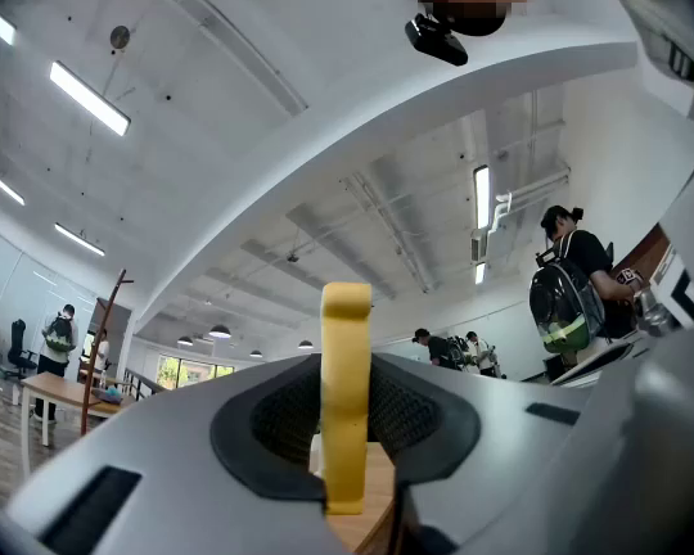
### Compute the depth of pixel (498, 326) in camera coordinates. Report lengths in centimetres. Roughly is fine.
453cm

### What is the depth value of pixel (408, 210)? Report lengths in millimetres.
2961mm

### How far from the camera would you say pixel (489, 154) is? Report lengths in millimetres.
1676mm

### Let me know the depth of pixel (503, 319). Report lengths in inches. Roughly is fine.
178in

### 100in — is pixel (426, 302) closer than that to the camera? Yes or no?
no

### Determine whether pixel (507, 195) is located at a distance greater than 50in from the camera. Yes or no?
yes

